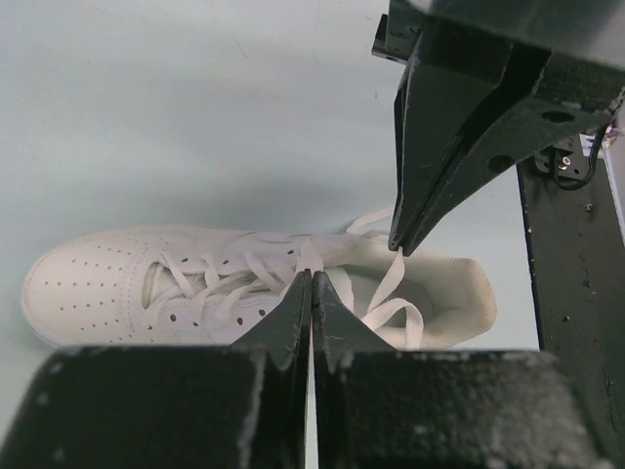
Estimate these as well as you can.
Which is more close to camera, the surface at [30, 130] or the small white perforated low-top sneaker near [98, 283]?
small white perforated low-top sneaker near [98, 283]
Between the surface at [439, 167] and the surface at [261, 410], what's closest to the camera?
surface at [261, 410]
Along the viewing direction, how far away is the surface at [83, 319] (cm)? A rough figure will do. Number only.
22
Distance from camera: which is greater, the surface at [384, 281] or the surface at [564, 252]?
surface at [564, 252]
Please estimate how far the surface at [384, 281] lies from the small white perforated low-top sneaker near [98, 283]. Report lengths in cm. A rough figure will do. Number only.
16
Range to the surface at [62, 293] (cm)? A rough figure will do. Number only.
22
